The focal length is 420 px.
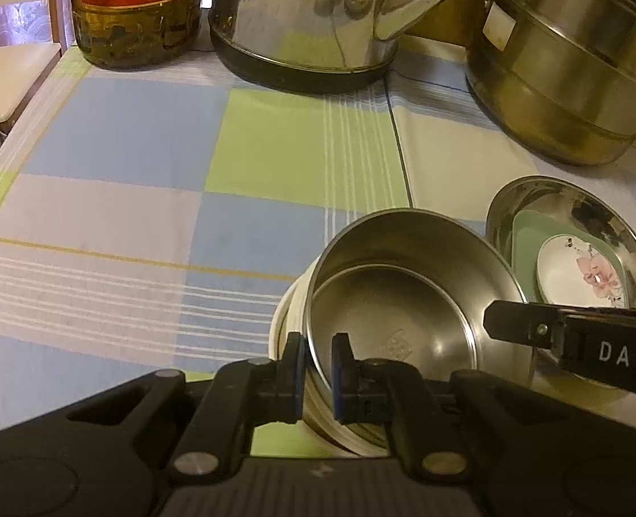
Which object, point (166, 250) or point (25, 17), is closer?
point (166, 250)

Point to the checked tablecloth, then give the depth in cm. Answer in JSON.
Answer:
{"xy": [151, 198], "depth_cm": 31.9}

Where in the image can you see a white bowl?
[283, 329]

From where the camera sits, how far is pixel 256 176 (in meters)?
0.35

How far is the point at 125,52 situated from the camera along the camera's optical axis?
0.38m

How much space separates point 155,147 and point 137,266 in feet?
0.41

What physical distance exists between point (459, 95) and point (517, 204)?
20.5 centimetres

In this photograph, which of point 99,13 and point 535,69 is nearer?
point 99,13

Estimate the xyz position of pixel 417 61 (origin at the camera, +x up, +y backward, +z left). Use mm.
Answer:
(262, -512, -133)

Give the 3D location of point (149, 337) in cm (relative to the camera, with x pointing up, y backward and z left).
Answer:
(-5.2, -25.9, 11.0)

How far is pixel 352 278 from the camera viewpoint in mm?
208

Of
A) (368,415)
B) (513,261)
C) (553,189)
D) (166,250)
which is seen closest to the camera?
(368,415)

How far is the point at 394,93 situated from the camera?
0.46 meters

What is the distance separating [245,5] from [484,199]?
30.6 cm

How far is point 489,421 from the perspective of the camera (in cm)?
7.4

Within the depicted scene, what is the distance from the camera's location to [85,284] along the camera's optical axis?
268 mm

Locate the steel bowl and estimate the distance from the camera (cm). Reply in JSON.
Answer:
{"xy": [406, 300], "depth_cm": 21.5}

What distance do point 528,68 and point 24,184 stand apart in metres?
0.51

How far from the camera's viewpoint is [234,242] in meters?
0.31

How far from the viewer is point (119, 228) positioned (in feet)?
0.98
